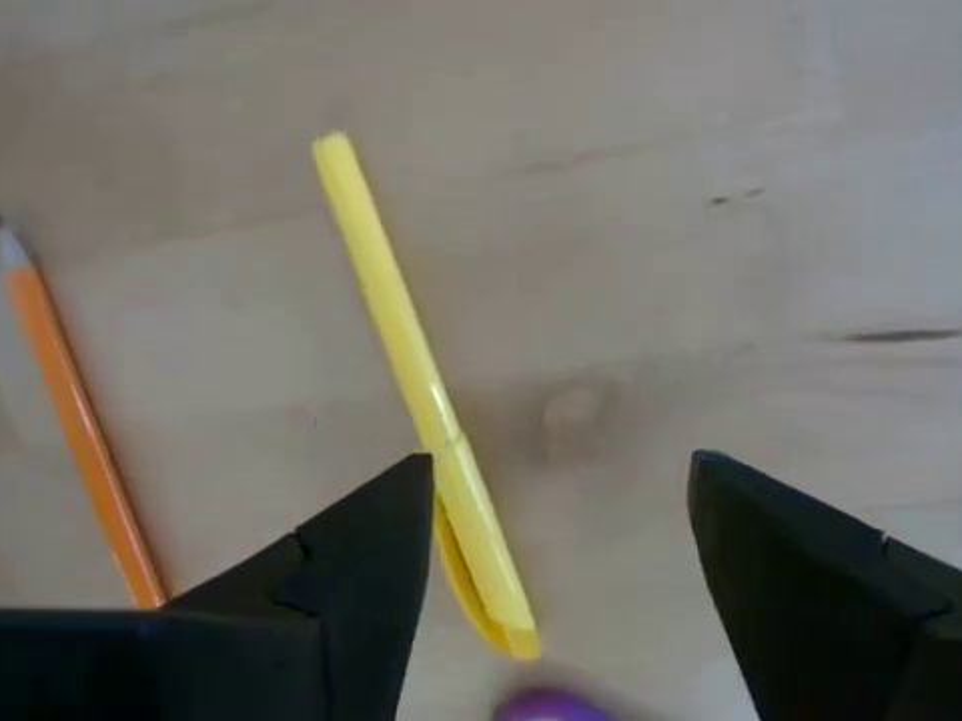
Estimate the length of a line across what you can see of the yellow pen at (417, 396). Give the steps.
True span ≈ 14.1 cm
Edges: (323, 139), (512, 656)
Span in pixels = √((512 - 323)² + (656 - 139)²) = 550 px
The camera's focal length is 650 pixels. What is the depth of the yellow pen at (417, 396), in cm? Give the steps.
Distance from the camera = focal length × true span / span in pixels = 650 × 14.1 / 550 = 16.7 cm
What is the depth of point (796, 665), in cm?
7.3
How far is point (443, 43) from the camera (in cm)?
14.3
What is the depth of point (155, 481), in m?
0.17
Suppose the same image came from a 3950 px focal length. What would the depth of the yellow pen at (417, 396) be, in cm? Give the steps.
Distance from the camera = focal length × true span / span in pixels = 3950 × 14.1 / 550 = 101.3 cm
